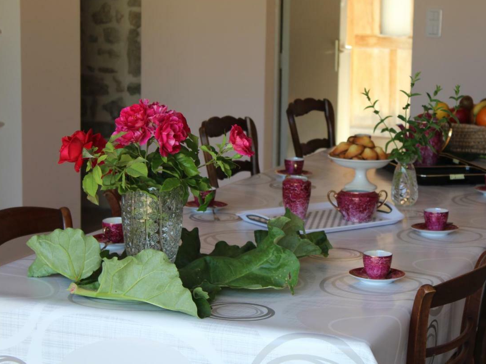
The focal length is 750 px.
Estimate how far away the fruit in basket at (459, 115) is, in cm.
306.6
